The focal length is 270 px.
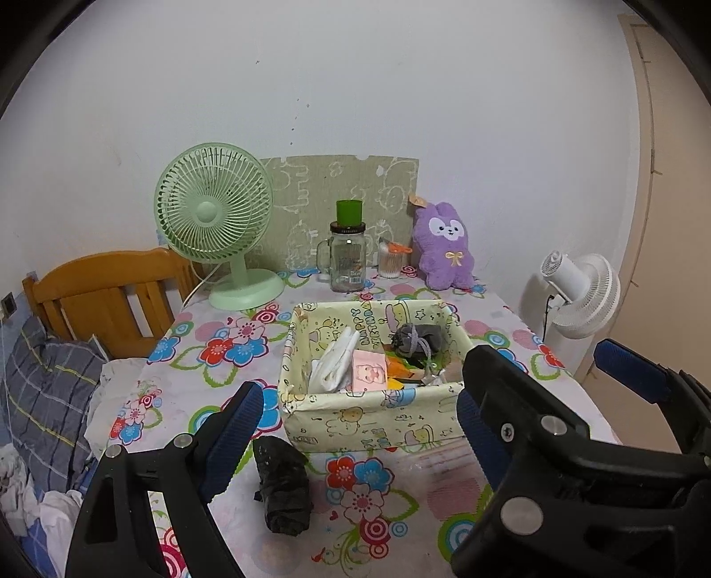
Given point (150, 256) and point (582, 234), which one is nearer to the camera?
point (150, 256)

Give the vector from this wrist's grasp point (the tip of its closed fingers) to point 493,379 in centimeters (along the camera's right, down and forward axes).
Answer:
(4.1, -1.4, -5.7)

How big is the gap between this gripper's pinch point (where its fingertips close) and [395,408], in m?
0.112

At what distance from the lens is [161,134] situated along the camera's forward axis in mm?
430

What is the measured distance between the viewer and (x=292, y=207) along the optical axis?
60.2 centimetres

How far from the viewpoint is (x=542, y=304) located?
0.873m

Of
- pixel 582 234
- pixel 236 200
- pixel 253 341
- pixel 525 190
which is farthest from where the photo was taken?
pixel 582 234

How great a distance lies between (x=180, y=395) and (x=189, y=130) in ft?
1.902

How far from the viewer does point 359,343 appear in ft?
1.184

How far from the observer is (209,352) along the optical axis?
1.293ft

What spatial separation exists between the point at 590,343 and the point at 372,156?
1.352 meters

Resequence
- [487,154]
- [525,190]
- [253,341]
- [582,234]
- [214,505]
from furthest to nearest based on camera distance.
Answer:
[582,234] → [525,190] → [487,154] → [253,341] → [214,505]

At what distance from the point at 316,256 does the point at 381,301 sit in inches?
14.75

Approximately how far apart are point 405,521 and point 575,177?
1.042 metres

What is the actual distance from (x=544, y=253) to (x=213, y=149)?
0.961m

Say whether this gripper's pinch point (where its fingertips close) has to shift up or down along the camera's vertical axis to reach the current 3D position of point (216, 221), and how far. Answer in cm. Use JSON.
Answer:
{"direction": "up", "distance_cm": 17.6}

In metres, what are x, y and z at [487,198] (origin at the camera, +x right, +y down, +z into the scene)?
(0.354, -0.306, 0.648)

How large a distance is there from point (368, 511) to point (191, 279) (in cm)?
64.2

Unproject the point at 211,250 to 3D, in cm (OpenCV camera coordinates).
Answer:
(-25.1, -10.2, 41.0)

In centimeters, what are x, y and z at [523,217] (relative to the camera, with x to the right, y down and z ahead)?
(49.8, -28.1, 68.7)

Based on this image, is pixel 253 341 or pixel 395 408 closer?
pixel 395 408

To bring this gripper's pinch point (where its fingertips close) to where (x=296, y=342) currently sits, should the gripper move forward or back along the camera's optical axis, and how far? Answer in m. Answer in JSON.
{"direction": "forward", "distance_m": 0.157}

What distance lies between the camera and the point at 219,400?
1.030 ft

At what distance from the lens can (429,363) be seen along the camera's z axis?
31.4 centimetres

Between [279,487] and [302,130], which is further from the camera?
[302,130]

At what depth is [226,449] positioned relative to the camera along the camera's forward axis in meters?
0.075

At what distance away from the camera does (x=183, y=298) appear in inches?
24.30
